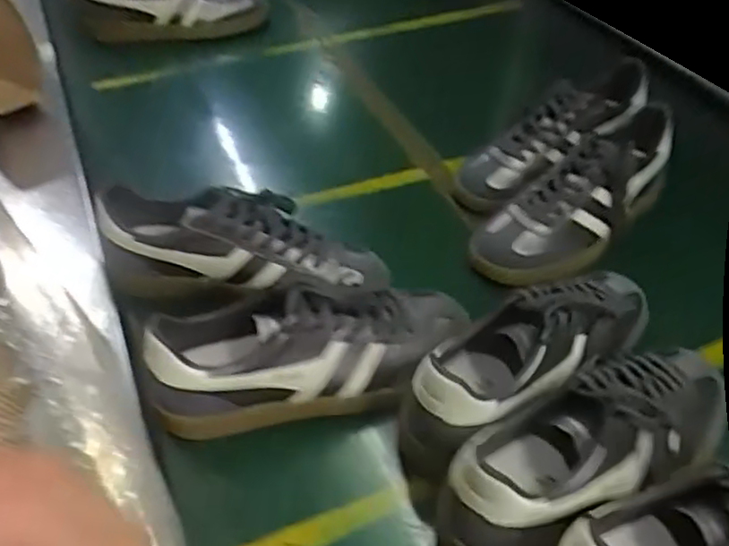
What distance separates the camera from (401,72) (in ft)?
3.807

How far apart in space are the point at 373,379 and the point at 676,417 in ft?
0.760

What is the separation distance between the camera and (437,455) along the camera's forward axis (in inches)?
19.72

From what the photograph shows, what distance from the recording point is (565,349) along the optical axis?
52.5 centimetres

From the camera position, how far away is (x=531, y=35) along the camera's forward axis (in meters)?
1.219

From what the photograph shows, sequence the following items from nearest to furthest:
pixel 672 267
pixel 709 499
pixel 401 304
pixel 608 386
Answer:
1. pixel 709 499
2. pixel 608 386
3. pixel 401 304
4. pixel 672 267

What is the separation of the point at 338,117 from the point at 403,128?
0.132 m

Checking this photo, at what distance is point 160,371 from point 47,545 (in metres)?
0.328

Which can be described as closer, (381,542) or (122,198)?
(381,542)

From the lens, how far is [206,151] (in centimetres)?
92.7

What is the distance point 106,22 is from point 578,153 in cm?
72.9

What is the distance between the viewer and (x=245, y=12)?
1.028 metres

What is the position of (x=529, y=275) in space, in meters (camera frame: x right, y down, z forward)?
(0.160, 0.002, 0.656)

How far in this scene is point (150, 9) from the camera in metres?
1.005

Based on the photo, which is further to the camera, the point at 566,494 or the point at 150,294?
the point at 150,294

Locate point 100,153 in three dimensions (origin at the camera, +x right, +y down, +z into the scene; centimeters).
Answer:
(-37.2, -16.9, 95.7)

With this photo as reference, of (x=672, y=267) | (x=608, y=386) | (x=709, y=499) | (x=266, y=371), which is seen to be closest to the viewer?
(x=709, y=499)

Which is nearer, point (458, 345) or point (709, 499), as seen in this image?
point (709, 499)

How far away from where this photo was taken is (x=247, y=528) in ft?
1.638

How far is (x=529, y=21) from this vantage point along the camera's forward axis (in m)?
1.164

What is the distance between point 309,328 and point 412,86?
31.65 inches

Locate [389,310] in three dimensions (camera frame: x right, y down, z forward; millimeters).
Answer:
(20, 31, 560)

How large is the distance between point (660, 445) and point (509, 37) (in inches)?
34.80
